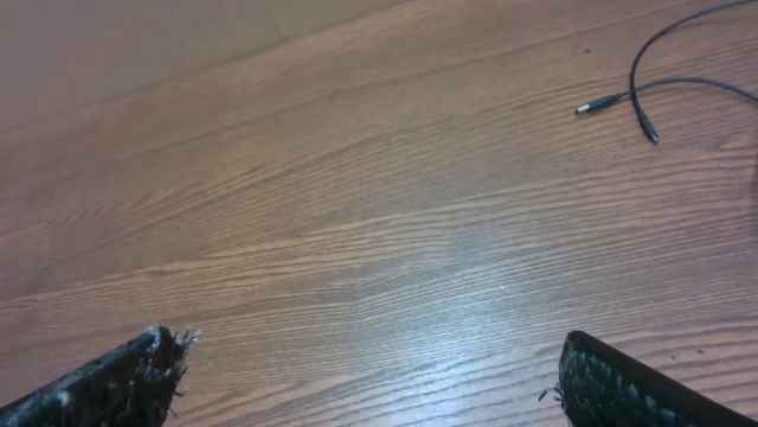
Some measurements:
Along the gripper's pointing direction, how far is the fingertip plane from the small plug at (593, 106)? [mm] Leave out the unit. 372
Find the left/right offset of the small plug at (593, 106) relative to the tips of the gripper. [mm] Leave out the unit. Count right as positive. +244
